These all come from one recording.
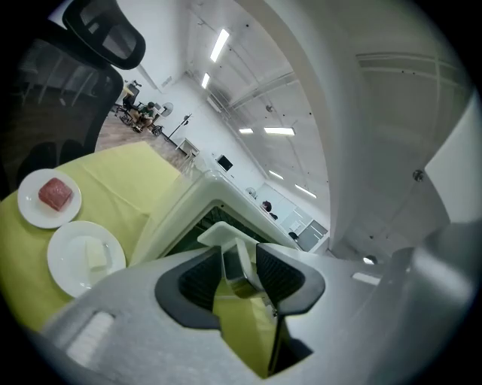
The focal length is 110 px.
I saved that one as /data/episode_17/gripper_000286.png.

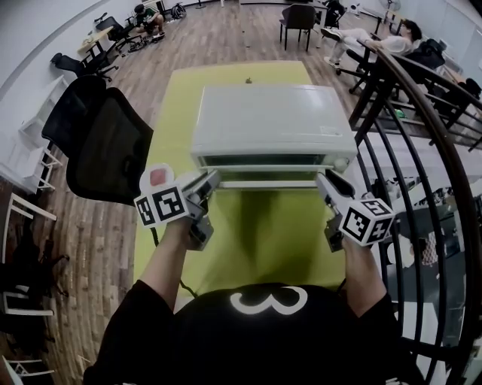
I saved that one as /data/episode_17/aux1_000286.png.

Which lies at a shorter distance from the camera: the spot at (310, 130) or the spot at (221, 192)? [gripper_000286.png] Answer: the spot at (221, 192)
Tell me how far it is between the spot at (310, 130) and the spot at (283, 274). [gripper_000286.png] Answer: 379.1 centimetres
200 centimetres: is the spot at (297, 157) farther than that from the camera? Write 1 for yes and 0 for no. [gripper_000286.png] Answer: 1
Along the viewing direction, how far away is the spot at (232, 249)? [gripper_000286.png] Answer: 10.9 centimetres
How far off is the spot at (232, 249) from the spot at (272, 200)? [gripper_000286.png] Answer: 609.6 centimetres
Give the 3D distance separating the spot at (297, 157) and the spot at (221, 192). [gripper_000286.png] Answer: 478.3 centimetres
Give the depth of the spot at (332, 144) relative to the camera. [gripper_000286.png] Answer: 112.3 centimetres
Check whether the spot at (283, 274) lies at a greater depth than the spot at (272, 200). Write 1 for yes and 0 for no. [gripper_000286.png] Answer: 0
